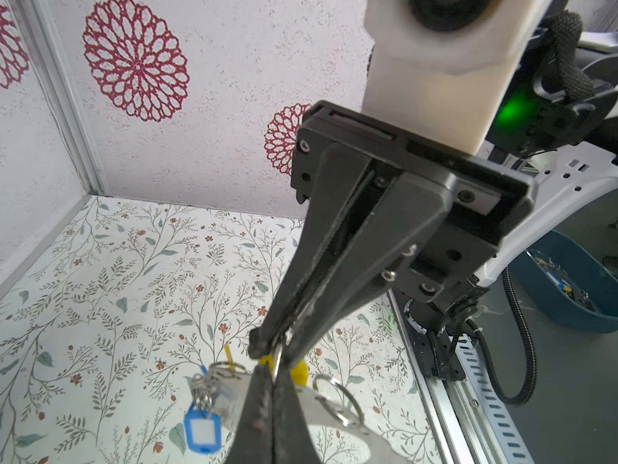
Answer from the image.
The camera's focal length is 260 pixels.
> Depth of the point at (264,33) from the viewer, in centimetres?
47.9 centimetres
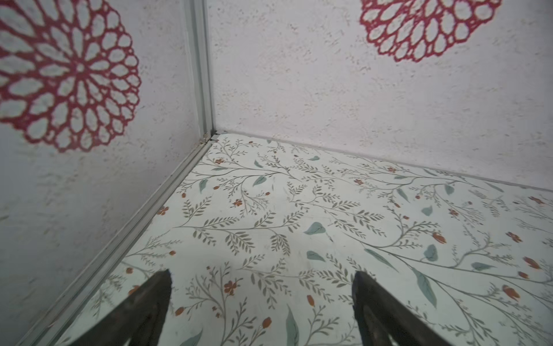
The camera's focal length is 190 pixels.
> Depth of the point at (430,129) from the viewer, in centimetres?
39.6 centimetres
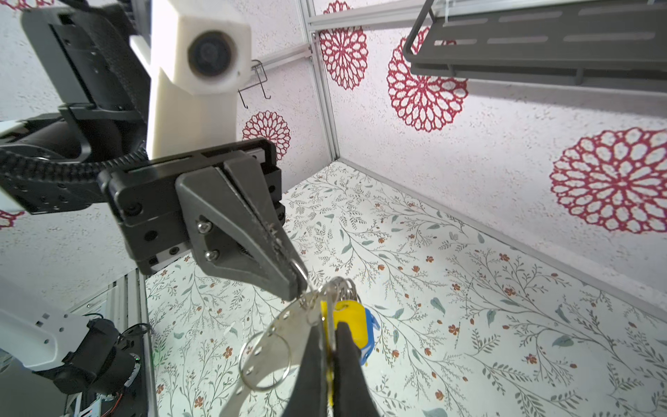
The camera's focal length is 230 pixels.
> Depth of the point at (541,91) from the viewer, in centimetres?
38.4 centimetres
